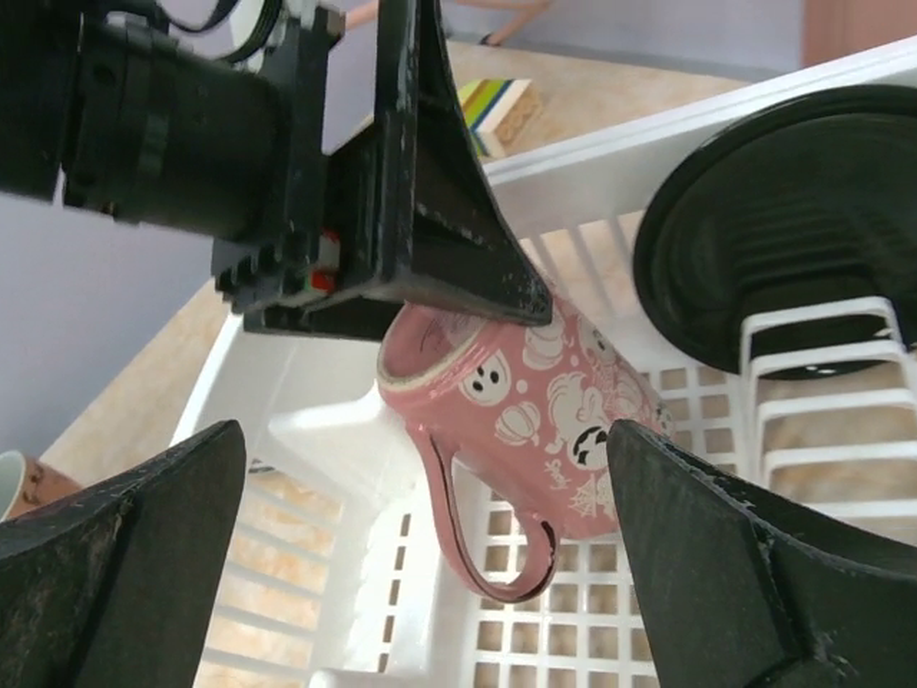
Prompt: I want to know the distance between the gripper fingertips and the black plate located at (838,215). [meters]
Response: 0.215

